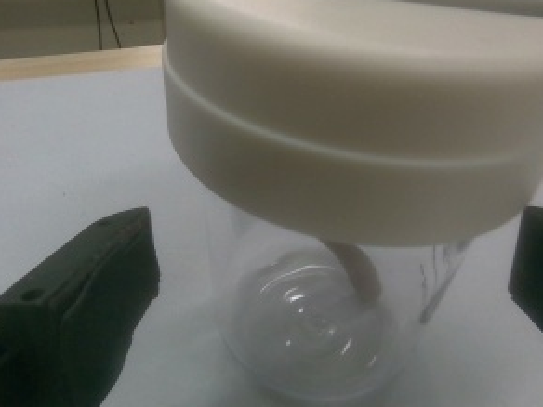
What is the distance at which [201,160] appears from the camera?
0.226 ft

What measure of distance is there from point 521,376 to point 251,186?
135 millimetres

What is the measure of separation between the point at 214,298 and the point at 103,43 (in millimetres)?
1347

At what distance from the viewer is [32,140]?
234 mm

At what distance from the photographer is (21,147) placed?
0.747ft

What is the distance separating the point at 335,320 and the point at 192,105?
11.3 cm

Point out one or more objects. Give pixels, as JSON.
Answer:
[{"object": "clear plastic cup", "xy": [318, 318]}, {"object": "pale straw-like stick", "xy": [359, 272]}]

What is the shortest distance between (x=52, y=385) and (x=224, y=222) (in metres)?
0.13

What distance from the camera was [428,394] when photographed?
13.3cm

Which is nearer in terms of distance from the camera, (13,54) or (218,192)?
(218,192)

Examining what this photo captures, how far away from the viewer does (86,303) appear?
2.69 inches

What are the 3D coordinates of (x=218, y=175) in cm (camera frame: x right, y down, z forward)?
(-0.9, -0.5, 6.7)

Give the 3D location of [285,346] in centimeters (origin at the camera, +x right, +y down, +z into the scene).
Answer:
(0.5, 5.1, 14.5)

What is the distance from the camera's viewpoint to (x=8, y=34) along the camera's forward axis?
1147 mm

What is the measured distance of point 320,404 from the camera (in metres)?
0.13

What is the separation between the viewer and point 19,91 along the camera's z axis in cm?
27.3

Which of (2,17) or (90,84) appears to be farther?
(2,17)

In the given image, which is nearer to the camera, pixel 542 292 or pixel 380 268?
pixel 542 292
